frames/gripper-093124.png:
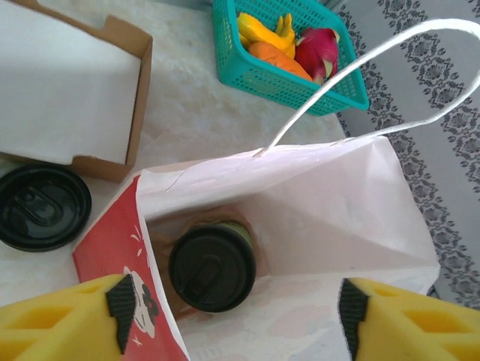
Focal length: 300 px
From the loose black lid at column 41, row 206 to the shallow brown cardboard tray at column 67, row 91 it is 6.1 inches.
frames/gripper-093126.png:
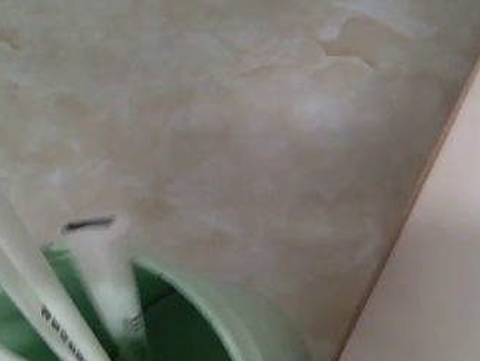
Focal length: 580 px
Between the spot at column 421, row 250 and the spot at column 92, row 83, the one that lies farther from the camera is the spot at column 92, row 83.
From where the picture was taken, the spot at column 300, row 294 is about 11.5 inches away.
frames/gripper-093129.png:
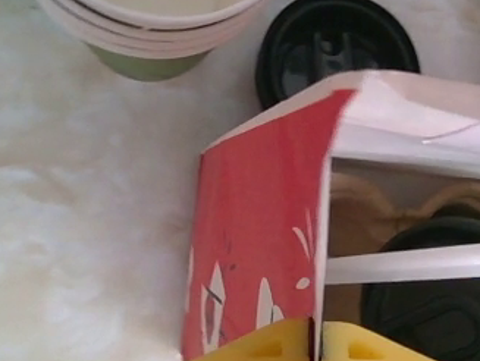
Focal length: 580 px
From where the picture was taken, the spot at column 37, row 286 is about 12.1 inches away.
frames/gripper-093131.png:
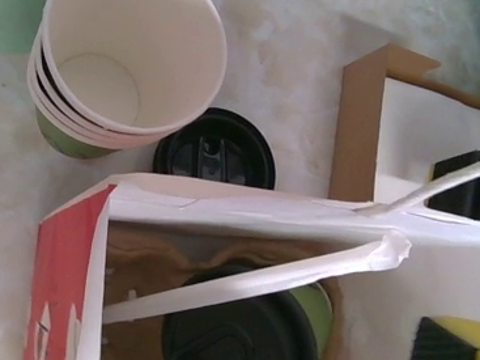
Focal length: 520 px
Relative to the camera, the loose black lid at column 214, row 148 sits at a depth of 15.3 inches.
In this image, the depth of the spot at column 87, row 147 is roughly 12.5 inches.
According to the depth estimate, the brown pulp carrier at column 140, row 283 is 13.8 inches from the camera.
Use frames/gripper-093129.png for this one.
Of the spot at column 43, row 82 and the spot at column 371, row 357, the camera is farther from the spot at column 43, row 82.
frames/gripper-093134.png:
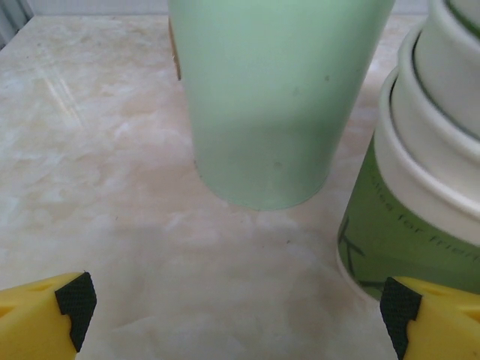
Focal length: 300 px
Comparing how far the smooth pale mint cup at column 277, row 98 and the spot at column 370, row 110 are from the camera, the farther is the spot at column 370, row 110.
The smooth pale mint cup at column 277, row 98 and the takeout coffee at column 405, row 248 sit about 3.1 inches from each other.
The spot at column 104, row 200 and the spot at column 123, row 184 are 0.7 inches apart.
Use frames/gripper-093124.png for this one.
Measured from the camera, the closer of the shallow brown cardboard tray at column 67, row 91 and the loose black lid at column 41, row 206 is the loose black lid.
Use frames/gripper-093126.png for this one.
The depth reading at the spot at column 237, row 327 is 5.9 inches.
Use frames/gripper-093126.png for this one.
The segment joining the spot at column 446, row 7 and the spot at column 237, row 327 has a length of 9.3 inches.
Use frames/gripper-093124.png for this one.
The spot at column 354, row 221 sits 10.4 inches from the camera.
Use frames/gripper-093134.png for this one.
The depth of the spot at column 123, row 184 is 8.4 inches.
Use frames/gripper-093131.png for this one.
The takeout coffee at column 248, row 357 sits 10.8 inches from the camera.
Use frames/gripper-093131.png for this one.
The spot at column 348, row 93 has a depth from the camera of 18.3 inches.
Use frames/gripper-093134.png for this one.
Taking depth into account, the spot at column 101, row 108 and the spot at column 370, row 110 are 9.5 inches apart.
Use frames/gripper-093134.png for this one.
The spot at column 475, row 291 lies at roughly 4.2 inches from the camera.
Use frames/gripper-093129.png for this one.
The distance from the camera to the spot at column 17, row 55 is 12.1 inches.
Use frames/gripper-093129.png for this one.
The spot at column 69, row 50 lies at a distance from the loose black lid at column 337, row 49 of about 5.6 inches.
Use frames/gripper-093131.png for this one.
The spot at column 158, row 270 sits 13.7 inches from the camera.
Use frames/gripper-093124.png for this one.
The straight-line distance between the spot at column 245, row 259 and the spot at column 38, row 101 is 11.9 inches.
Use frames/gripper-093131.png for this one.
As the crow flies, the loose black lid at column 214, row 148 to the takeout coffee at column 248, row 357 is 6.5 inches.
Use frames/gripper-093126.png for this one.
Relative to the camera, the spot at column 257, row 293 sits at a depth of 11.6 inches.
